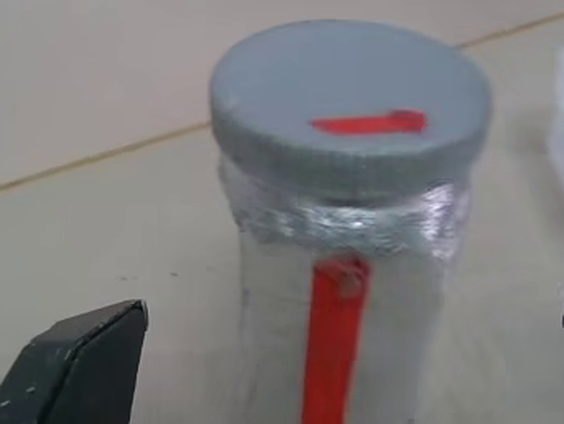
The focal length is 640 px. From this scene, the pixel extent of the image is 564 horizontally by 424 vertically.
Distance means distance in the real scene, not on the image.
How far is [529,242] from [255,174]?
0.499 ft

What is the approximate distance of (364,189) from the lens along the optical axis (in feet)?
0.32

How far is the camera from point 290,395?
0.412ft

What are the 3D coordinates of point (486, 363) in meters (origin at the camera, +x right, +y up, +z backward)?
(0.059, -0.044, -0.180)

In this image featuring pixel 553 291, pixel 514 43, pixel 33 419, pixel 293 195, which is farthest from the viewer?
pixel 514 43

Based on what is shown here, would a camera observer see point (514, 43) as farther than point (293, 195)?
Yes

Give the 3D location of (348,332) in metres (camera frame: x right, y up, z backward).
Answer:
(0.012, -0.021, -0.112)

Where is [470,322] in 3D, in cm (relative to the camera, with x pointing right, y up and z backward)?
(5.8, -3.4, -19.2)

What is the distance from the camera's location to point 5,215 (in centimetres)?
22.9

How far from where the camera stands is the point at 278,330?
0.12 m

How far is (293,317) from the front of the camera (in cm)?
11.3

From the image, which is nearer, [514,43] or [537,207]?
[537,207]

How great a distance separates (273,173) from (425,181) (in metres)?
0.02

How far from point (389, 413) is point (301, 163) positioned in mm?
65

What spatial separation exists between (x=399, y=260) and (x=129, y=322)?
44mm

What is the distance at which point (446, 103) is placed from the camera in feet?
0.34

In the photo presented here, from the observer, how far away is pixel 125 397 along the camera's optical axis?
8.8 cm

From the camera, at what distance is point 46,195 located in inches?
9.33

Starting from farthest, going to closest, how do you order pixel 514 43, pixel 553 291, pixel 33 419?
pixel 514 43 > pixel 553 291 > pixel 33 419

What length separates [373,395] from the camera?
0.408 ft

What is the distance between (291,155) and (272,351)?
1.73 inches

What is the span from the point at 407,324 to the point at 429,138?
0.04 m
